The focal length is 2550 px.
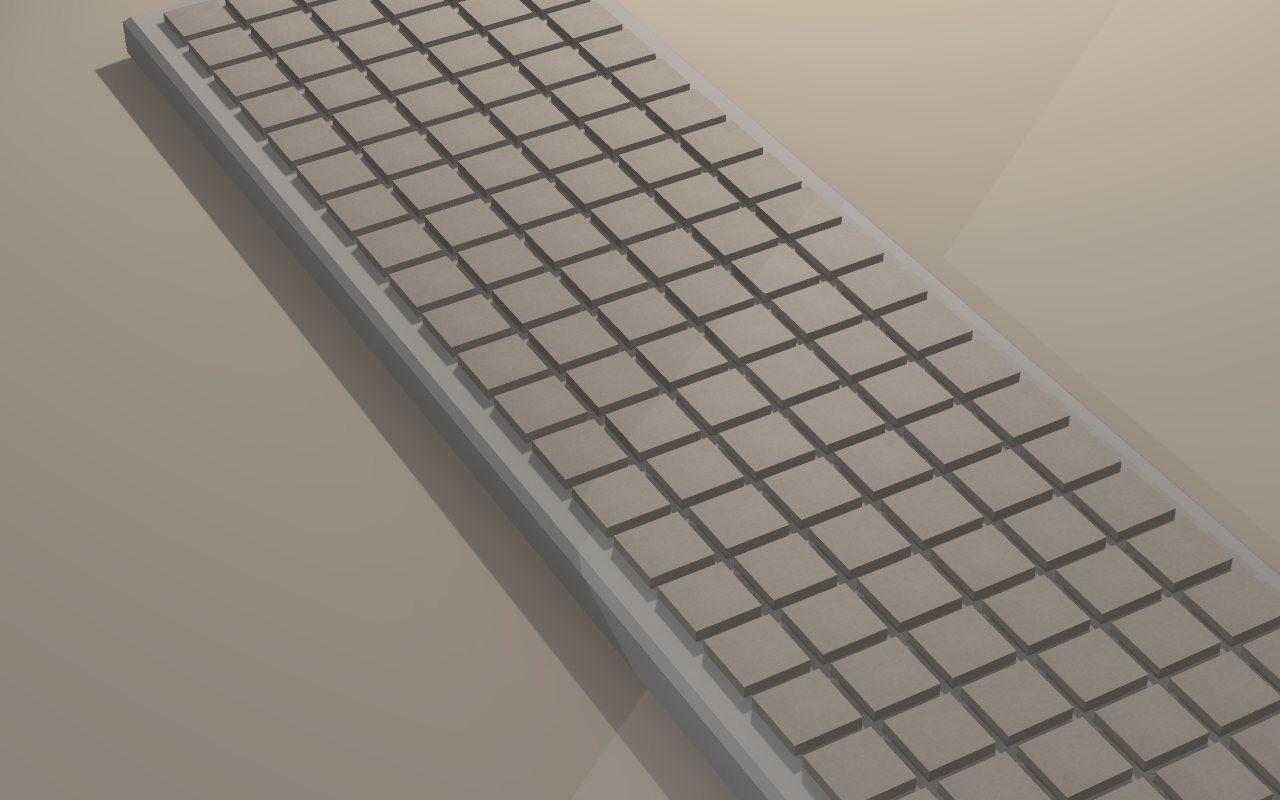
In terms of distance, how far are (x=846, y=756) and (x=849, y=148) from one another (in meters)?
0.25

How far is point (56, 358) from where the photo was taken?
2.075ft

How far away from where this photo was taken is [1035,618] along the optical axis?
53.1cm

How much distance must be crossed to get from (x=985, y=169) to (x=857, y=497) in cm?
16.7

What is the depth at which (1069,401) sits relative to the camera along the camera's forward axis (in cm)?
59.3

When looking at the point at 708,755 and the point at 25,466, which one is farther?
the point at 25,466

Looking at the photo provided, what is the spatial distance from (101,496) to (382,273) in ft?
0.30

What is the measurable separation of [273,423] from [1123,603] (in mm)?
208

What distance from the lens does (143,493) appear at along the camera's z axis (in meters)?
0.59

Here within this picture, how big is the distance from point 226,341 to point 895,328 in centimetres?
16.7

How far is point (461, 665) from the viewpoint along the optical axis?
0.55 metres

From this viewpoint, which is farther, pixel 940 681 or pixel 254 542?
pixel 254 542

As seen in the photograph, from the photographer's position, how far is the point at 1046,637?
52.6 centimetres

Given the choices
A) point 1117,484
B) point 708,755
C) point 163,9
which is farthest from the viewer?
point 163,9

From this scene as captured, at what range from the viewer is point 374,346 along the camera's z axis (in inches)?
24.70

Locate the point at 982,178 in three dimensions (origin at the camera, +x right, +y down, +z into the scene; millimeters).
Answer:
(93, -60, 694)

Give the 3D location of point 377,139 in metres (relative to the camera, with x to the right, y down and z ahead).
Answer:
(-0.070, -0.070, 0.682)

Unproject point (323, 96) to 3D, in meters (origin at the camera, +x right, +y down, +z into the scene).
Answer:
(-0.087, -0.083, 0.698)

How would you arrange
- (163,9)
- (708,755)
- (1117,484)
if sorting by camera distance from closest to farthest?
(708,755), (1117,484), (163,9)

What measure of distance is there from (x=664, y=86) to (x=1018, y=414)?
0.548ft

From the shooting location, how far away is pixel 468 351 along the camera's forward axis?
605mm

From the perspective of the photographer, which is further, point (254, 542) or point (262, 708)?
point (254, 542)

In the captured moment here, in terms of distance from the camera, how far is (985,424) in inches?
23.09
